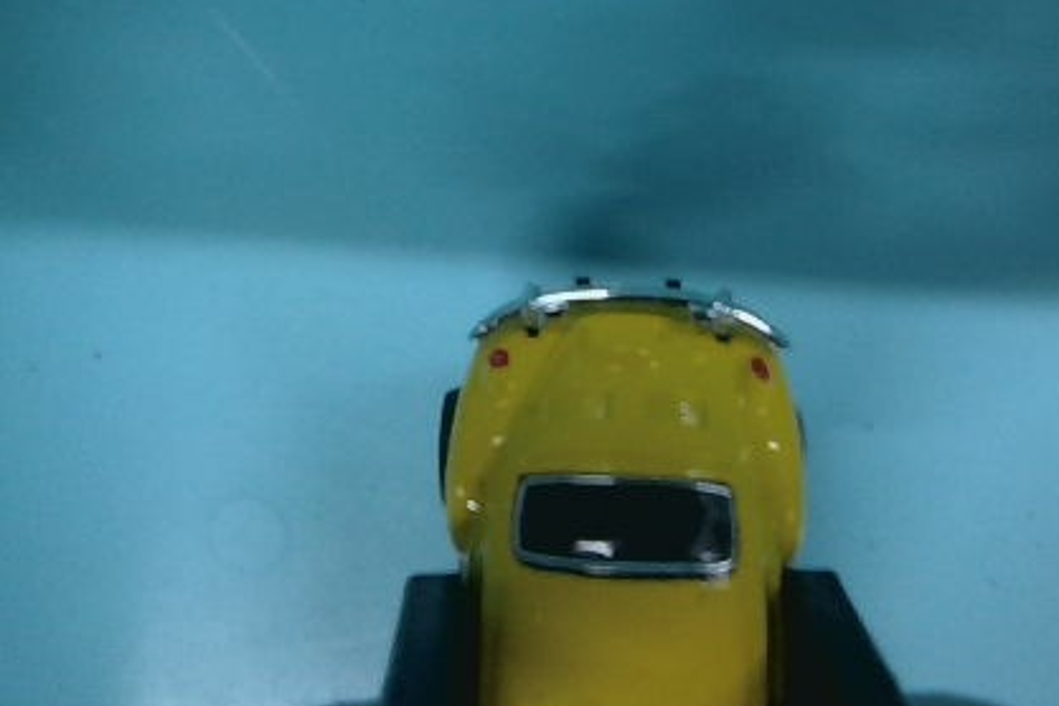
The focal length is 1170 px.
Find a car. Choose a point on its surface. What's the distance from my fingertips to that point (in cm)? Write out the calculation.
Where the fingertips would meet: at (623, 649), depth ≈ 16.0 cm
Car: at (626, 547), depth ≈ 13.6 cm
Ahead = object depth - fingertip depth = 13.6 - 16.0 = -2.4 cm
Right of the fingertips ≈ -0.1 cm
Down from the fingertips ≈ -2.1 cm
Distance = sqrt(ahead^2 + right^2 + down^2) = sqrt((-2.4)^2 + (-0.1)^2 + (-2.1)^2) = 3.2 cm
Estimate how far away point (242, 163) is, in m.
0.191
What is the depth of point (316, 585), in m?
0.199
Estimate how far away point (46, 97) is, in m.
0.194
